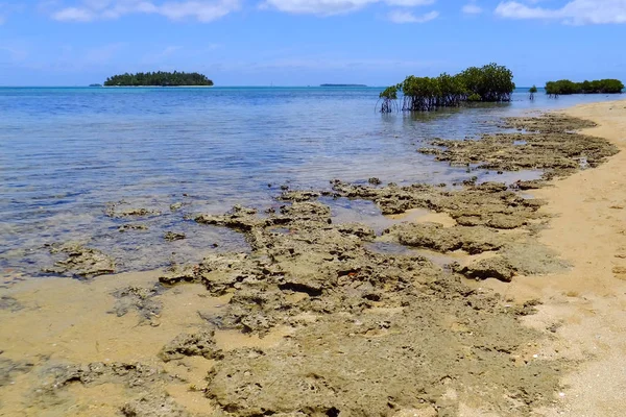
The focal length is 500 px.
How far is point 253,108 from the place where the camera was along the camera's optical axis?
50.8m

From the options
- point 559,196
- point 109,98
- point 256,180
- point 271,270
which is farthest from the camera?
point 109,98

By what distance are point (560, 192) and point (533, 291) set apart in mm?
5973

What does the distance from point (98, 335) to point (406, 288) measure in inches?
146

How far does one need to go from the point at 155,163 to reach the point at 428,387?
14.1 metres

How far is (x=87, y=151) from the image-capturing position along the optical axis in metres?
18.9

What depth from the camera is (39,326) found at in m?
5.64

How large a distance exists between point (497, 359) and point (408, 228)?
427cm

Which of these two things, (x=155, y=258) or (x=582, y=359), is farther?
(x=155, y=258)

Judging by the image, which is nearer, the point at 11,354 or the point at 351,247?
the point at 11,354

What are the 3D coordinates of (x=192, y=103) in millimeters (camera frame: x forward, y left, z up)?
(61156, 14771, 12852)

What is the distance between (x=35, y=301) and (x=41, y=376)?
6.48 feet

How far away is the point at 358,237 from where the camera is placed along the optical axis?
852cm

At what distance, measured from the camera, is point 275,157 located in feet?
59.6

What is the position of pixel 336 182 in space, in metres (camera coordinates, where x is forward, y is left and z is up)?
(13.33, -0.63, 0.68)

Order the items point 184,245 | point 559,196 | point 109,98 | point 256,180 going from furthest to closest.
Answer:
point 109,98 > point 256,180 > point 559,196 > point 184,245

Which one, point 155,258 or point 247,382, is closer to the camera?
point 247,382

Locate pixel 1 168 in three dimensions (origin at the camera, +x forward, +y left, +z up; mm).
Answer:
(15180, 9475, 1222)

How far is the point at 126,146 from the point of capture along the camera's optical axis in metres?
20.5

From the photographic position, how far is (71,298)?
21.0 ft

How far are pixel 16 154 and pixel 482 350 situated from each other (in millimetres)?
18254

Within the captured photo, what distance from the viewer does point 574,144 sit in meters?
19.0

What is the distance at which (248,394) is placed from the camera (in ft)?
13.7
